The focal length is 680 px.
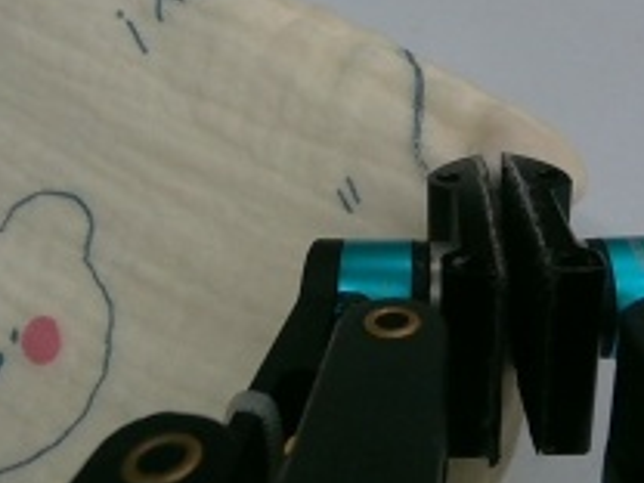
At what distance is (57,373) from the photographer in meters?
0.108

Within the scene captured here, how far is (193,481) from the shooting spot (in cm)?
5.6

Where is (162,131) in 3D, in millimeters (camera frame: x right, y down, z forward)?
(-27, -19, 121)

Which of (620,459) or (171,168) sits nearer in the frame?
(620,459)

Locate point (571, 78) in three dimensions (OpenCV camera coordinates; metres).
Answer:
(0.067, -0.044, 0.172)

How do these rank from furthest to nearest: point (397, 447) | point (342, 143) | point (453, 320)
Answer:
point (342, 143)
point (453, 320)
point (397, 447)

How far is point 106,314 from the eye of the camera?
0.357 feet

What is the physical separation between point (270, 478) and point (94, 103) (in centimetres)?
8.6

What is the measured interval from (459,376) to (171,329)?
46 mm

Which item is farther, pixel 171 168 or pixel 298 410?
pixel 171 168

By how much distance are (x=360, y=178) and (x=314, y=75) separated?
0.066 ft

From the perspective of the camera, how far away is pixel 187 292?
0.107m

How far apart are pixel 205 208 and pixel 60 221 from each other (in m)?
0.026

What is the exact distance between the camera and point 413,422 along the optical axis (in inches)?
2.26

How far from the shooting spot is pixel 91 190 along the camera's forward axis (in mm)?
121

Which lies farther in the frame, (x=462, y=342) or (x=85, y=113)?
(x=85, y=113)

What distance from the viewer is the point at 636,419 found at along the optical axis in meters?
0.065

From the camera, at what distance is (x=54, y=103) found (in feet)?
0.430

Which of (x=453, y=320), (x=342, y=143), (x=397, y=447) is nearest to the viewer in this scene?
(x=397, y=447)

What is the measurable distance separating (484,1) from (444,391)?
0.161 metres

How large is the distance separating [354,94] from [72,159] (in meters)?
0.052

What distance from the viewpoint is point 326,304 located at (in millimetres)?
80

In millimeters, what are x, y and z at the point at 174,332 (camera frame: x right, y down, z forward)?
(-21, 13, 105)
